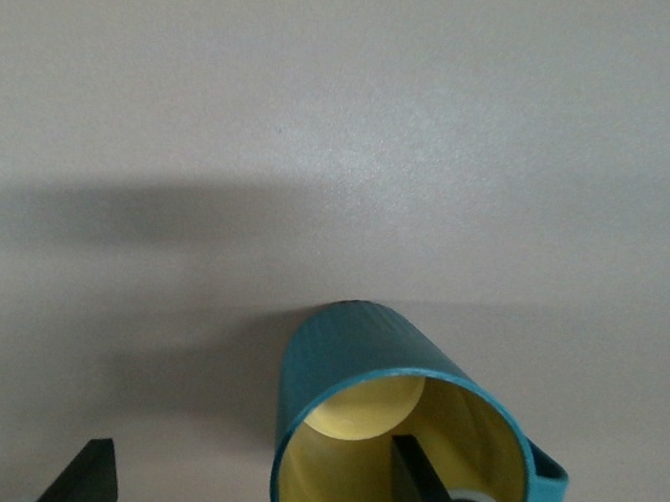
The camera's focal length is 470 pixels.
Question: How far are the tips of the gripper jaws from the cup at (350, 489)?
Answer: From the end effector fingertips to the cup at (350, 489) it is 2 in.

